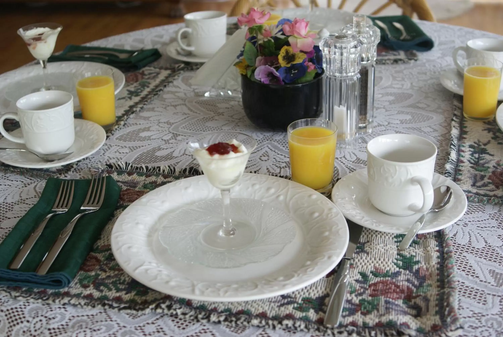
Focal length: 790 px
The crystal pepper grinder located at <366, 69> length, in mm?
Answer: Approx. 174 millimeters.
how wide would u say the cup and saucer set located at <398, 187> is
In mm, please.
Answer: Approx. 151 millimeters.
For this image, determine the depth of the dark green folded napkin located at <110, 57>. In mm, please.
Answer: Approx. 1485 millimeters.
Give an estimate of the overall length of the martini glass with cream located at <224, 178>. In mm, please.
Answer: Approx. 133 millimeters.
